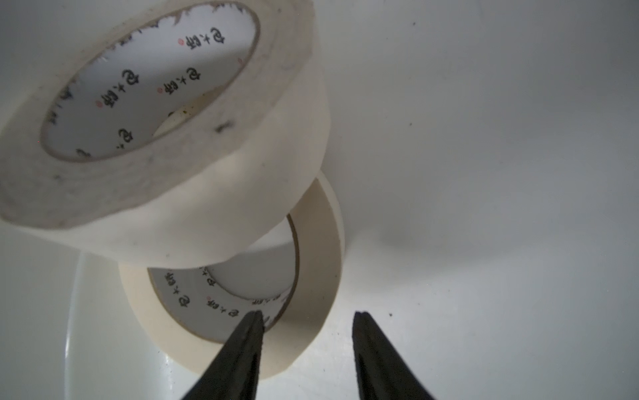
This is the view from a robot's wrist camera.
Starting from the current fingertip position, how should the arm move in the gripper frame to reach the white plastic tub at (484, 173)? Use inches. Digits only. Count right and up and forward as positive.
(3.6, 1.8, 1.9)
